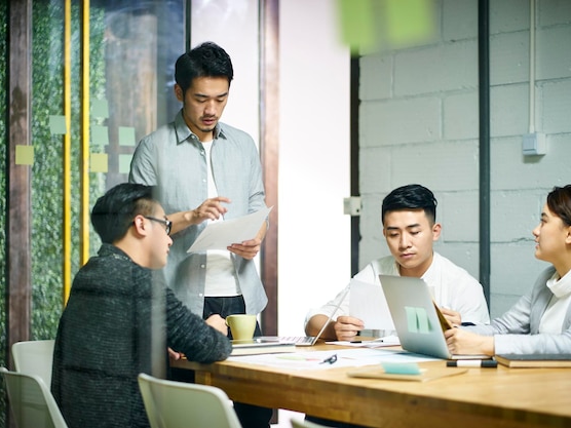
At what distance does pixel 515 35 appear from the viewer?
323 cm

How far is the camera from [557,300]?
2.47 meters

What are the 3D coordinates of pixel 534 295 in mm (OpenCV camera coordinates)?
(716, 233, 2572)

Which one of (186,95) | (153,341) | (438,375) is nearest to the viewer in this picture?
(438,375)

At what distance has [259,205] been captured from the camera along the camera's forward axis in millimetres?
3047

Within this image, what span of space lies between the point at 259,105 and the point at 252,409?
144cm

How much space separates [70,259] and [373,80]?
1761mm

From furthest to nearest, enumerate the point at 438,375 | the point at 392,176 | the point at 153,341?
the point at 392,176 > the point at 153,341 > the point at 438,375

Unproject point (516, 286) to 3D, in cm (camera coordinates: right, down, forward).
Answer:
(83, 26, 321)

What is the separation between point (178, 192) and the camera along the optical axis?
9.11ft

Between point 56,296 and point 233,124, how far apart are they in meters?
1.57

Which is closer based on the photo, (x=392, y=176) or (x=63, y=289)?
(x=63, y=289)

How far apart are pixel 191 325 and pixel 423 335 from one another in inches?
22.1

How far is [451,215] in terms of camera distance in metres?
3.42

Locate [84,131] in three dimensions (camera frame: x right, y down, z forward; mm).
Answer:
(-530, -217, 2363)

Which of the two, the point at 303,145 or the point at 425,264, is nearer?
the point at 425,264

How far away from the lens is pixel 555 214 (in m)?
2.50

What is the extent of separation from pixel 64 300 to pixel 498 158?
1710mm

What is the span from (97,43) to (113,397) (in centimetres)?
92

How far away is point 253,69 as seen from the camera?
12.5 feet

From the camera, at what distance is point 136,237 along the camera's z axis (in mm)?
2273

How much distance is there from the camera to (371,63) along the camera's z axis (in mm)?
3713

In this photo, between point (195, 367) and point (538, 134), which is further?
point (538, 134)
